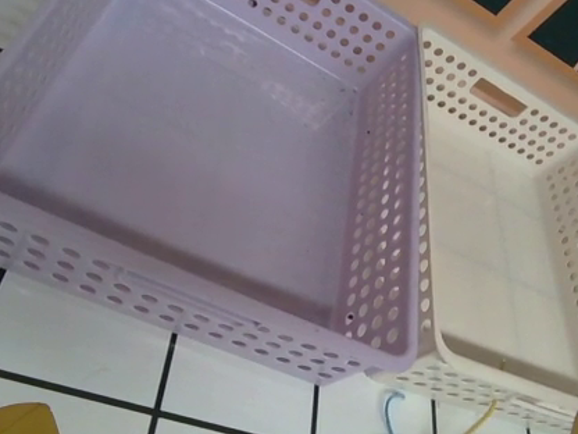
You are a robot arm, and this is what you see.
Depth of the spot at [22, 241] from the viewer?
Somewhere near 25.7 centimeters.
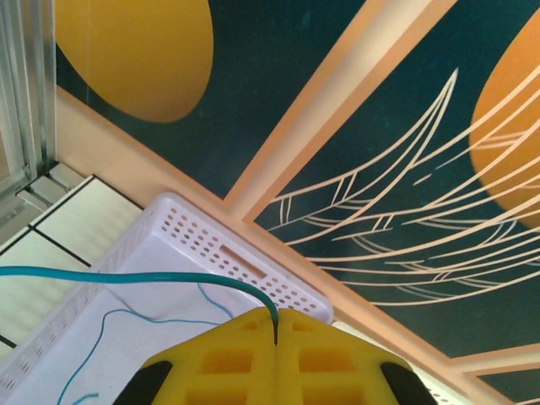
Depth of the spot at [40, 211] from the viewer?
Somewhere near 39.7 centimeters.
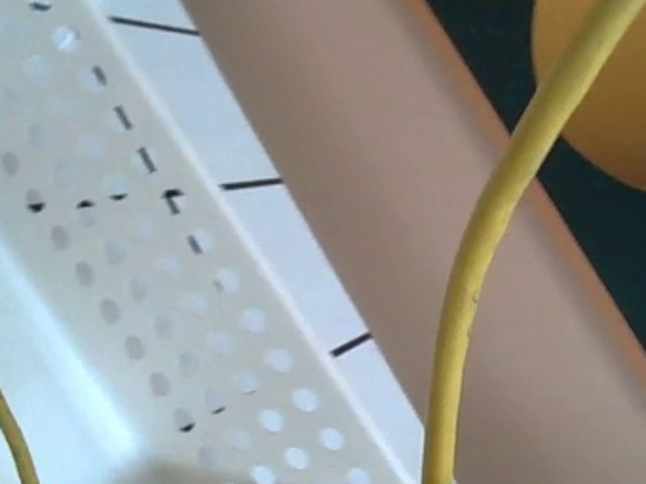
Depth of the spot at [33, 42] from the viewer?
Somewhere near 25.4 centimeters.
